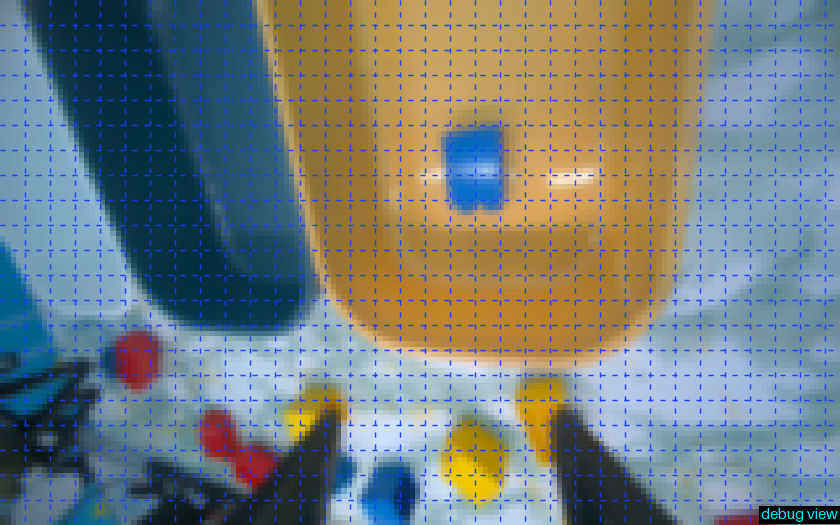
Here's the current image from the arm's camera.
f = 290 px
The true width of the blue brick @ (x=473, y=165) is 31 mm.
